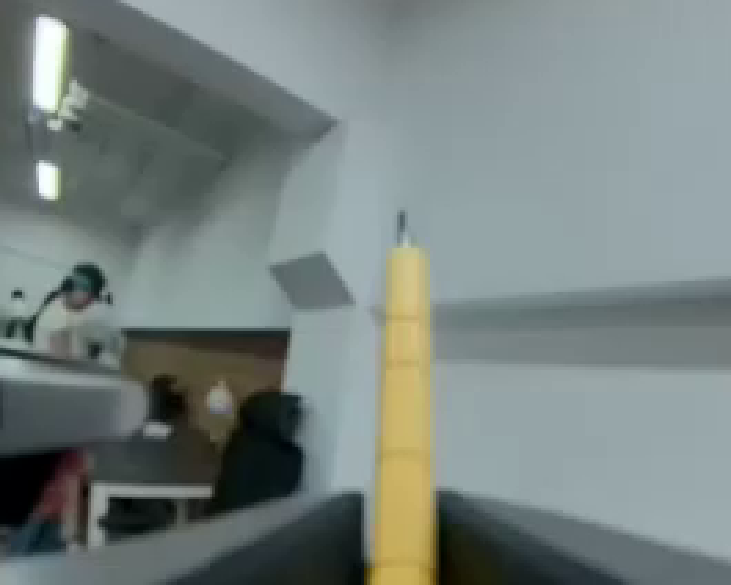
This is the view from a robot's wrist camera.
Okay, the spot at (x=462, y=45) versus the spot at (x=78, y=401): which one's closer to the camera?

spot at (x=78, y=401)

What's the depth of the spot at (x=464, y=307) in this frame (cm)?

106.9

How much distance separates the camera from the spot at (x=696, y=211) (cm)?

58.7

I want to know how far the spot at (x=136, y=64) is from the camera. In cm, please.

271.5

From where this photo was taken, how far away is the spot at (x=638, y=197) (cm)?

68.0

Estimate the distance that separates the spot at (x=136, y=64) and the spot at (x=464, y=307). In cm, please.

313.3

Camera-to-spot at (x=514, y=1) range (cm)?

107.4

